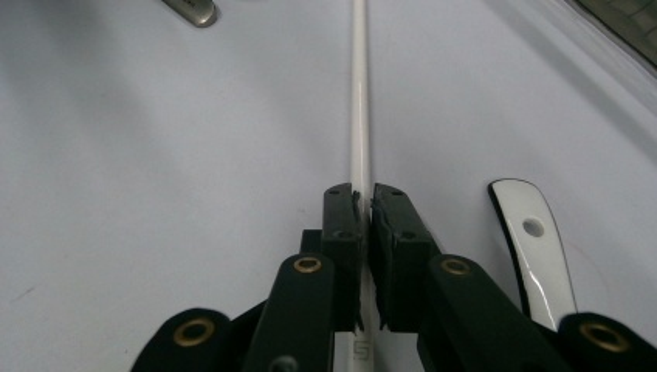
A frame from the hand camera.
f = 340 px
The surface at (329,205) lies at roughly 8.9 cm from the camera.
From the lens, the surface at (512,292) is about 9.1 cm away.
The camera is separated from the surface at (645,168) by 11.9 cm.
